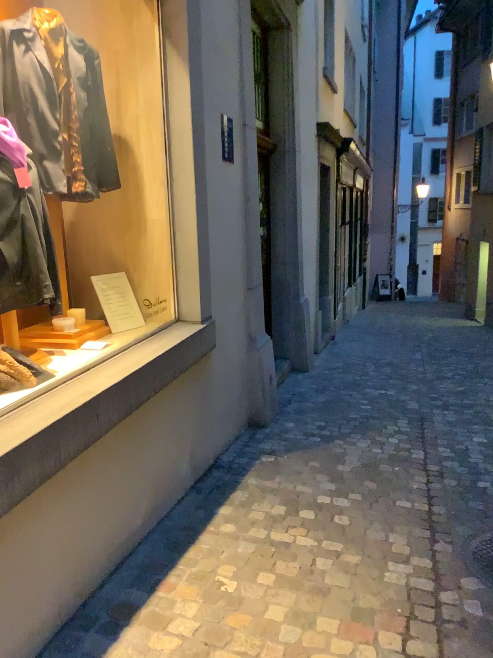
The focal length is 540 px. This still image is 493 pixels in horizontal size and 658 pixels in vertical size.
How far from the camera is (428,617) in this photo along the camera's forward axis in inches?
81.0

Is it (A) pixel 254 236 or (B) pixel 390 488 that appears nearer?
(B) pixel 390 488

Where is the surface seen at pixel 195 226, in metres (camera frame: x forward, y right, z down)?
(3.10, -0.29, -0.54)

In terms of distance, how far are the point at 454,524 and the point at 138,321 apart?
2.01m

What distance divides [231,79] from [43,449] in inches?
104

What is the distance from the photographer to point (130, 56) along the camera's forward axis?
299 cm

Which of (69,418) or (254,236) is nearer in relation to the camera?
(69,418)

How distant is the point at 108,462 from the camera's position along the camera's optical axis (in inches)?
85.0

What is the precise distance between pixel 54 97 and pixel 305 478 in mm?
2479

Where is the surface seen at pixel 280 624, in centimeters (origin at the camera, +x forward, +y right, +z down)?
(198, 13, 110)

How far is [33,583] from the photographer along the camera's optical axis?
1725 millimetres

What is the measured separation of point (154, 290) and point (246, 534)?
146cm

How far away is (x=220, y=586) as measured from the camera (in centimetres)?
218

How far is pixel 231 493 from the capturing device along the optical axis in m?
3.04

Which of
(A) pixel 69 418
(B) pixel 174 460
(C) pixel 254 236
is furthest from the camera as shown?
(C) pixel 254 236

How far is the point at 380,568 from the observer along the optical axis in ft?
7.77

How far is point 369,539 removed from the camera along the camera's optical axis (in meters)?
2.60

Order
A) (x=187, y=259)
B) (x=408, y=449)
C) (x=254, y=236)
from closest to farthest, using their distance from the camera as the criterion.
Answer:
(x=187, y=259), (x=408, y=449), (x=254, y=236)

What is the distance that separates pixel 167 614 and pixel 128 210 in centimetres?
211

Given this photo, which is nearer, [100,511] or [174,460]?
[100,511]

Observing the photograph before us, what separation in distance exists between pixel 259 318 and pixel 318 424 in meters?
0.98

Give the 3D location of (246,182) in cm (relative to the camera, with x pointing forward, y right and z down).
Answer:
(382, 1, -98)

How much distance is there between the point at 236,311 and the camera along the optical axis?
3.84m
